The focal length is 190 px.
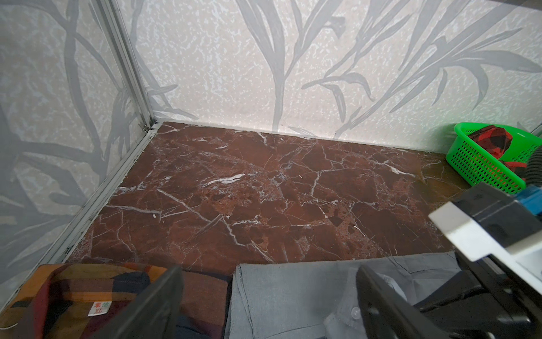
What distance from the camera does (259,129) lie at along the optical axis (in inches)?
24.12

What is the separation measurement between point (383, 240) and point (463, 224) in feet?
0.93

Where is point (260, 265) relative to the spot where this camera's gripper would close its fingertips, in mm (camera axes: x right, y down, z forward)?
(-15, 98, 221)

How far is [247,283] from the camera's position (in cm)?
29.3

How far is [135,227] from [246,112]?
392 mm

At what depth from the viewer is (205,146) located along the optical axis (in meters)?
0.51

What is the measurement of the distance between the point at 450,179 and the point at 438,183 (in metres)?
0.05

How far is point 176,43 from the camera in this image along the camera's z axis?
0.46 m

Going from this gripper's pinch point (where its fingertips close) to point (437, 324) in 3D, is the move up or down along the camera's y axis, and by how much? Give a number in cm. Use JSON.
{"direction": "down", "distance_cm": 7.6}

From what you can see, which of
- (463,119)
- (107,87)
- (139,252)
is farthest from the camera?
(463,119)

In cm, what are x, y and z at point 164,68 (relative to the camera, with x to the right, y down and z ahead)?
(-27.8, -24.7, 49.9)

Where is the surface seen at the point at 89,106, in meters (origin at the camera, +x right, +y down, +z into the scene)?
(-0.387, -0.125, 0.406)

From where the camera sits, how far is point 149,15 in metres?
0.43

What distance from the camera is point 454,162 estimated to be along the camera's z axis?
1.824ft

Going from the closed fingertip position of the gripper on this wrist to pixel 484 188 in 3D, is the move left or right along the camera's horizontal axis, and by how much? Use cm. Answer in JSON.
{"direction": "right", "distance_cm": 16.0}

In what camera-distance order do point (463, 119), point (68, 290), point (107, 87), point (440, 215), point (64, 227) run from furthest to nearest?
point (463, 119) → point (107, 87) → point (64, 227) → point (68, 290) → point (440, 215)

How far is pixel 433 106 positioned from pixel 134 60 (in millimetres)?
829

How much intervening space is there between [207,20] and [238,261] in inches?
19.02

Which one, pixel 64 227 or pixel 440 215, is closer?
pixel 440 215

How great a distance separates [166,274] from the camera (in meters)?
0.09

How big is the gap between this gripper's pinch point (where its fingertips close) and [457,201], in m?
0.16

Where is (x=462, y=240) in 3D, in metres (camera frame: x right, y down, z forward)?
(0.139, 0.048, 0.137)

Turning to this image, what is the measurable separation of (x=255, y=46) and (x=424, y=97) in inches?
19.23

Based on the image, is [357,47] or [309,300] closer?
[309,300]

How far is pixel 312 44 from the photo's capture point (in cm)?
46.0

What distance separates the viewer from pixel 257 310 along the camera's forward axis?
0.28 metres
